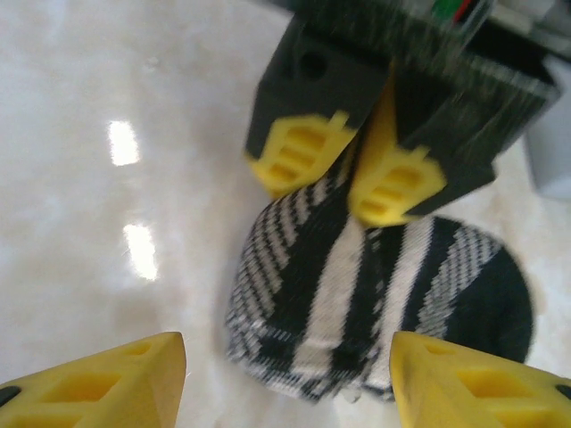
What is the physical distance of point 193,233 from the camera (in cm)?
13.6

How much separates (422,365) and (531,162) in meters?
0.22

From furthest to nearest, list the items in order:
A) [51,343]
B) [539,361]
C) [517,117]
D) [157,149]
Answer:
1. [539,361]
2. [157,149]
3. [51,343]
4. [517,117]

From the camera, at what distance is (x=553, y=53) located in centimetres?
6.2

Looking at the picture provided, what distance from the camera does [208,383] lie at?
125mm

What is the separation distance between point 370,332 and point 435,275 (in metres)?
0.06

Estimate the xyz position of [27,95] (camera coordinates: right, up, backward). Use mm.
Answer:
(-91, 43, -123)

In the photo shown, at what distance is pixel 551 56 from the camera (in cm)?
6.3

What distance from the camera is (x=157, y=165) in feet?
0.45

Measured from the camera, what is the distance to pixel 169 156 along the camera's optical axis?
13.9cm

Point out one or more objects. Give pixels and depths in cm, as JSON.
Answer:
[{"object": "striped sock", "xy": [376, 304], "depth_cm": 11.3}]

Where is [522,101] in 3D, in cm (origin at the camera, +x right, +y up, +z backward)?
(4.2, 2.1, -6.2)

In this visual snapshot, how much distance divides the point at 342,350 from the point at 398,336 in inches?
0.89

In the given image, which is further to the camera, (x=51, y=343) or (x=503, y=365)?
(x=51, y=343)

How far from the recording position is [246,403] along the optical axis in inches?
5.08

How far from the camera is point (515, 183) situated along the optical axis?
22.8 centimetres

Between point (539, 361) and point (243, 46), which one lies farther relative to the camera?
point (539, 361)

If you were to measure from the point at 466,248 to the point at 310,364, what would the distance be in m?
0.10
